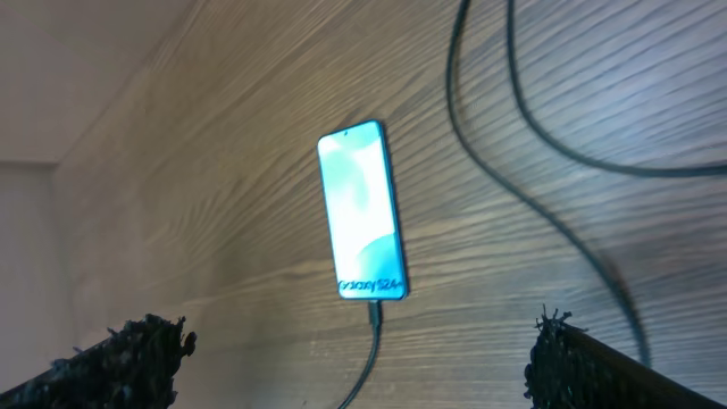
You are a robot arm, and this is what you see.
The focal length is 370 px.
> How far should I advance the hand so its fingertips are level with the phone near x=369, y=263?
about 21 cm
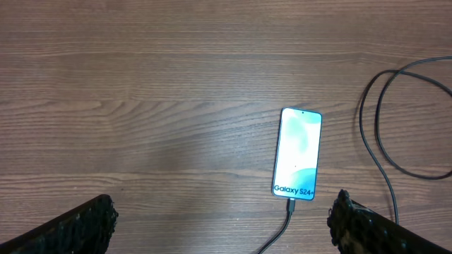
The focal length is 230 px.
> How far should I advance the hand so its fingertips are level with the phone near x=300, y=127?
about 30 cm
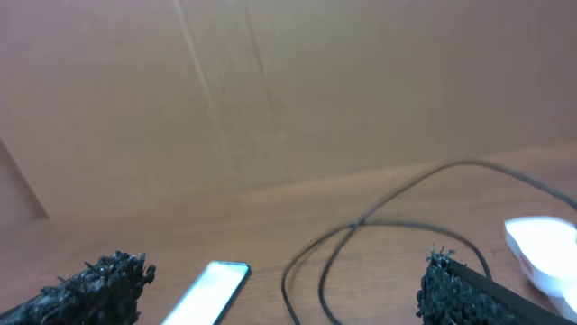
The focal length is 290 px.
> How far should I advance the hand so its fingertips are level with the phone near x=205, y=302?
about 20 cm
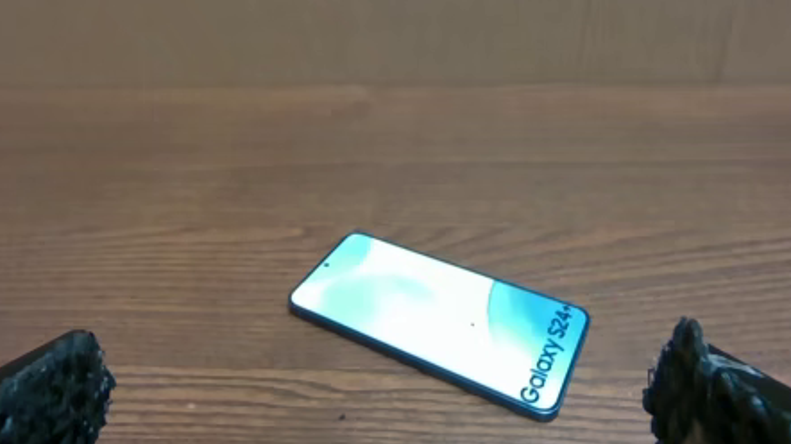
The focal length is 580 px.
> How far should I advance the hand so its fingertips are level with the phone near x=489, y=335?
about 16 cm
